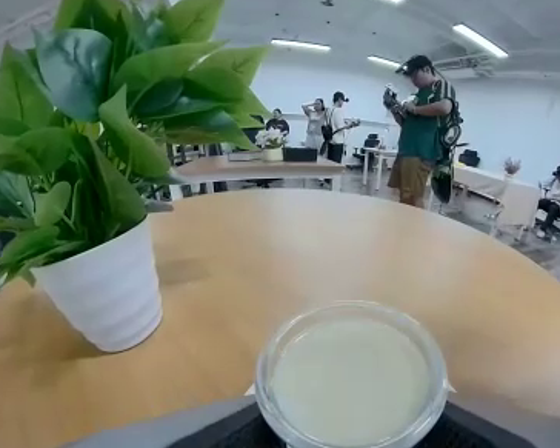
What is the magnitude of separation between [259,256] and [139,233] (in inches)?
6.76

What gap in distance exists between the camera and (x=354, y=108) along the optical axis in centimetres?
524.6

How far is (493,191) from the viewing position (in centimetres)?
188.2

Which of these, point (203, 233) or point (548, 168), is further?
point (548, 168)

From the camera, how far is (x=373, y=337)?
0.06 meters

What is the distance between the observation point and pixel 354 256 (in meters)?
0.32

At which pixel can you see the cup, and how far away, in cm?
[353,377], 5.5 cm

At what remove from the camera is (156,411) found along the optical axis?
0.13 metres

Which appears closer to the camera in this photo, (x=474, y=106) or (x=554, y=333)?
(x=554, y=333)

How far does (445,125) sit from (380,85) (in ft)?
15.31

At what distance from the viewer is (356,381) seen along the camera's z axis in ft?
0.18

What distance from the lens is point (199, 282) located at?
0.28 m

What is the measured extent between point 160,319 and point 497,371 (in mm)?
317

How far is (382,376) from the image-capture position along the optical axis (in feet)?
0.17

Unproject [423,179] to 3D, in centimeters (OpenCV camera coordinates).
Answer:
(108.9, -40.0, 161.4)

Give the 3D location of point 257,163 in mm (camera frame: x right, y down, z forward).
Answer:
(-134, -349, 1414)

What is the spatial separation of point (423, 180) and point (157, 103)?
1.89m

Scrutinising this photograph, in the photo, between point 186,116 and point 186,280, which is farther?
point 186,280
